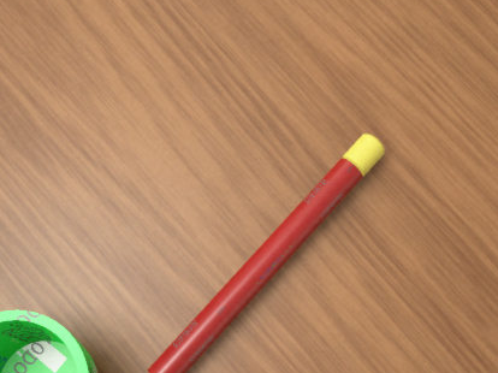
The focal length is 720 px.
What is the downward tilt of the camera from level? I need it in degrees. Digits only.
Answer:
75
